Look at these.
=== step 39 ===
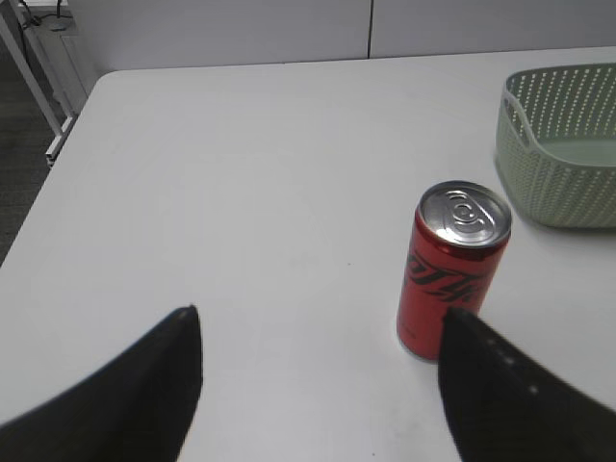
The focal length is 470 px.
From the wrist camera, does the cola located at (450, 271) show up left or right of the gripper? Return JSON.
{"result": "right"}
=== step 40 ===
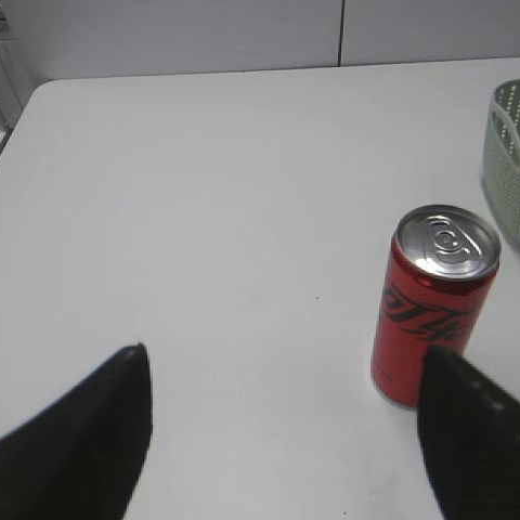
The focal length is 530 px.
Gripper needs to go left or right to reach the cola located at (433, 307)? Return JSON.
{"result": "right"}
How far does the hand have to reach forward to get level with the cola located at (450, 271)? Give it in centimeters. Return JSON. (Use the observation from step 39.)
{"result_cm": 14.8}
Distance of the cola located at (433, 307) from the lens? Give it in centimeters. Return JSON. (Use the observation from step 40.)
{"result_cm": 27.8}
